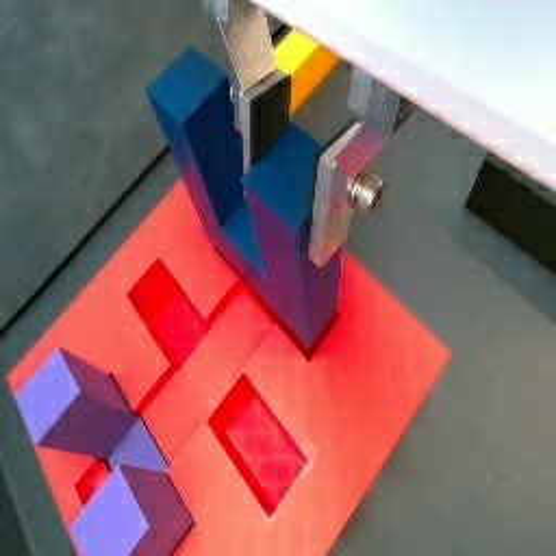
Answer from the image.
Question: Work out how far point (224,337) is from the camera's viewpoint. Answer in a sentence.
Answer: Point (224,337) sits 25.3 centimetres from the camera.

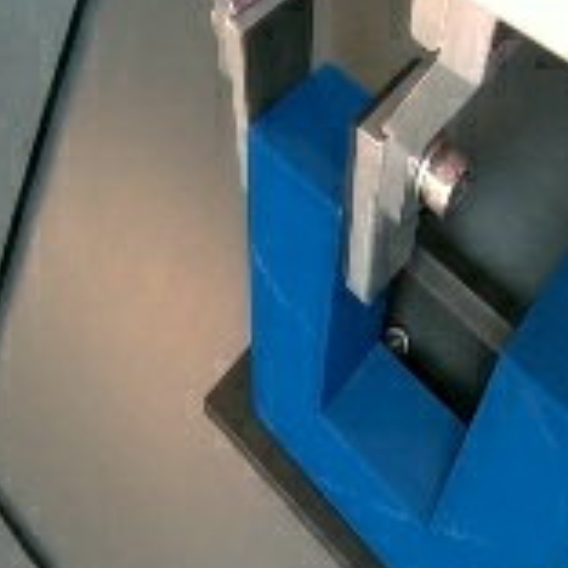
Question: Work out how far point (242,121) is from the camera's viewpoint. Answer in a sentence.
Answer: Point (242,121) sits 14.0 centimetres from the camera.

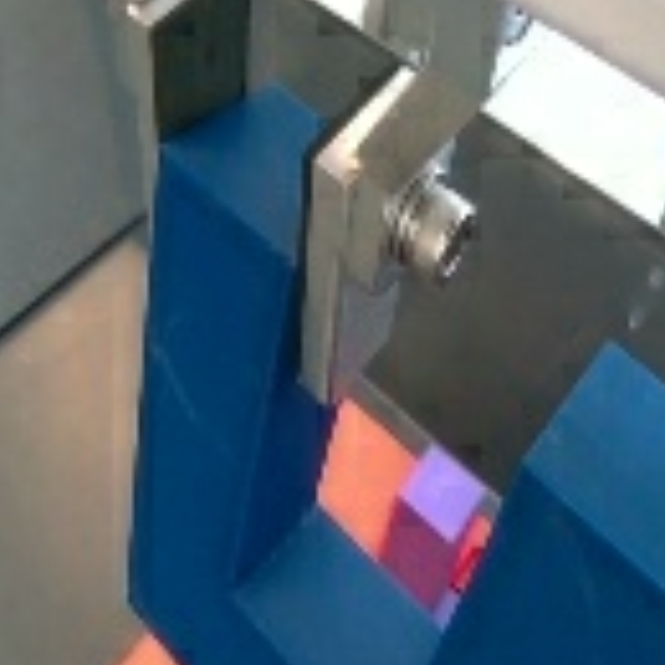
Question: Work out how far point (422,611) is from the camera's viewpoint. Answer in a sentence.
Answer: Point (422,611) sits 17.6 centimetres from the camera.

